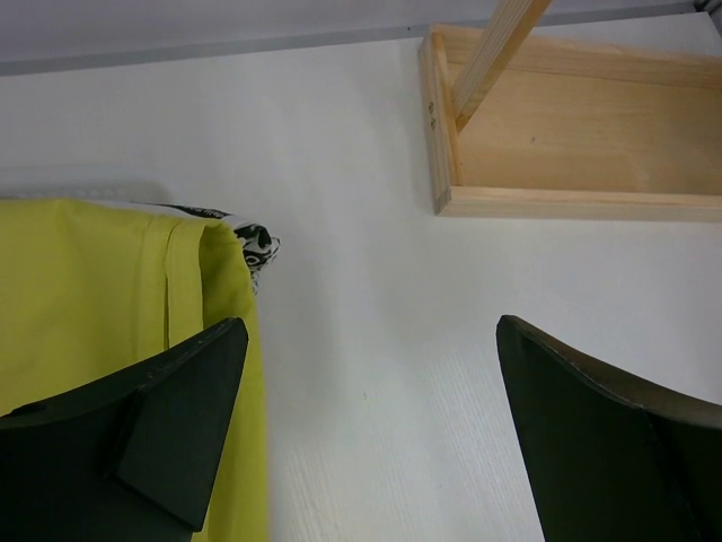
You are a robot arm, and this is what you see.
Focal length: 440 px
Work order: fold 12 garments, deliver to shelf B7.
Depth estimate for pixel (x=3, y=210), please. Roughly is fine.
23cm

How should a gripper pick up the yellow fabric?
Pinch a raised fold or edge of the fabric gently and lift it slowly so it doesn't slip or snag.

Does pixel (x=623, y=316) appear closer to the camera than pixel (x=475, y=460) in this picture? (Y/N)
N

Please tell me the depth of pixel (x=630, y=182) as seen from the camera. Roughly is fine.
59cm

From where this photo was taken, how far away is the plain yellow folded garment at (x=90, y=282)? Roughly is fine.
23cm

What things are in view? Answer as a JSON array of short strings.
["yellow fabric", "black and white patterned fabric", "wooden tray-like frame with a wooden bar", "white surface", "dark gripper jaws"]

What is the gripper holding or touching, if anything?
The gripper doesn't appear to be holding anything; its dark jaws are open, with one of them over the yellow fabric.

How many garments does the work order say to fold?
The work order says to fold 12 garments.

